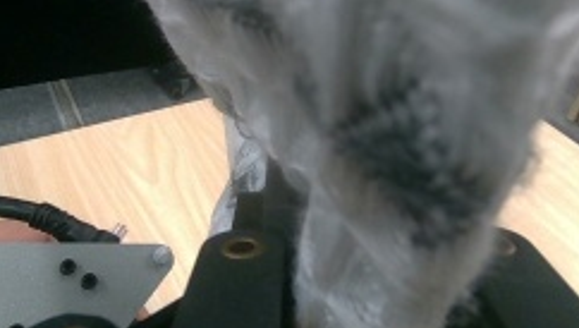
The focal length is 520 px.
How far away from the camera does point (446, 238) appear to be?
0.05m

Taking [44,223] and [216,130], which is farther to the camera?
[216,130]

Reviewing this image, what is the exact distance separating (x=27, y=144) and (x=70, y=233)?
0.26 metres

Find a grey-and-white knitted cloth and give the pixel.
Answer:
[384, 22]

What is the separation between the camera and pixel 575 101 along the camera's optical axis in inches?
66.30

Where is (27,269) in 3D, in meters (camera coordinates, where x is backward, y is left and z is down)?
(-0.138, 0.068, 0.027)

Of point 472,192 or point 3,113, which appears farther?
point 3,113

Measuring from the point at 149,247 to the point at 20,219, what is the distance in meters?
0.04

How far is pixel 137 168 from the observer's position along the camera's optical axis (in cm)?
38.5

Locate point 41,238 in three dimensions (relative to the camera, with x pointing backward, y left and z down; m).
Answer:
(-0.170, 0.080, 0.024)

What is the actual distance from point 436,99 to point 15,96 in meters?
1.66

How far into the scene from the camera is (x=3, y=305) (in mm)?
131

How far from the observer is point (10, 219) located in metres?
0.17

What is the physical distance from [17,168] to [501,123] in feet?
1.28

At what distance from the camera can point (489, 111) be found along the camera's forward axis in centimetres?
4.5

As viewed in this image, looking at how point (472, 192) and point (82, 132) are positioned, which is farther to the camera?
point (82, 132)

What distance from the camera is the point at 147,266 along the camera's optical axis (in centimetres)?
15.7

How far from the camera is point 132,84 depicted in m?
1.60
